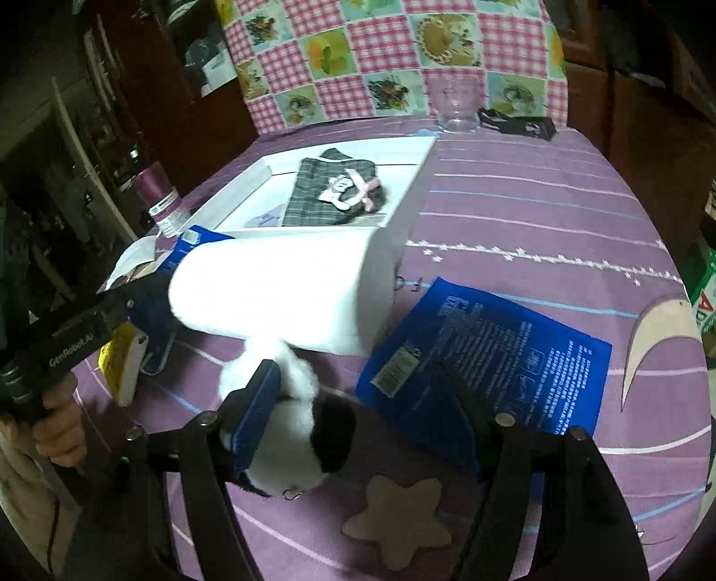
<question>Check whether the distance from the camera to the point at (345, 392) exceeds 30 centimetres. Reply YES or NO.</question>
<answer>NO</answer>
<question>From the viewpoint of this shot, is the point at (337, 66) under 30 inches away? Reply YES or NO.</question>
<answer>YES</answer>
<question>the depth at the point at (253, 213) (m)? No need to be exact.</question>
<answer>0.33 metres</answer>
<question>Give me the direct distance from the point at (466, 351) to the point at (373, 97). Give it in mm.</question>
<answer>579 millimetres</answer>
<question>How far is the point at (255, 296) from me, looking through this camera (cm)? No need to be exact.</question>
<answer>13 centimetres</answer>
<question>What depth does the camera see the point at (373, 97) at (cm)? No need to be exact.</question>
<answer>49 centimetres</answer>
